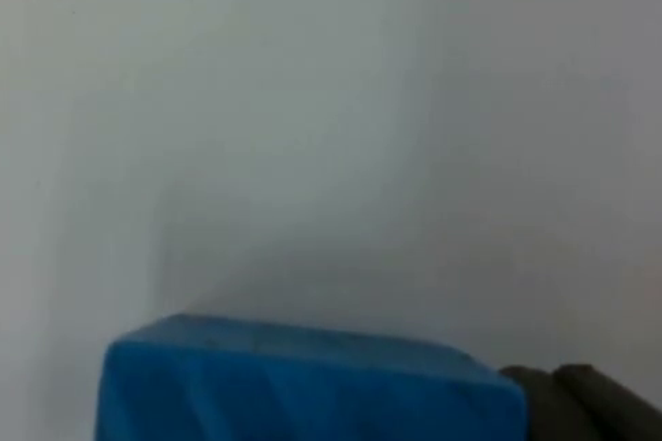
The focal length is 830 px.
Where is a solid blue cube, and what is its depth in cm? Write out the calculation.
Position in the image: (223, 411)
Edges: (99, 410), (524, 410)
Apparent size = 524 - 99 = 425 px
True size ≈ 5.0 cm
Distance = focal length * true size / apparent size = 830 * 5.0 / 425 = 9.8 cm
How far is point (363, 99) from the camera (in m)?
0.150
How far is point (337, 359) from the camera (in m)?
0.105
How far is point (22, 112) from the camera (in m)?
0.157
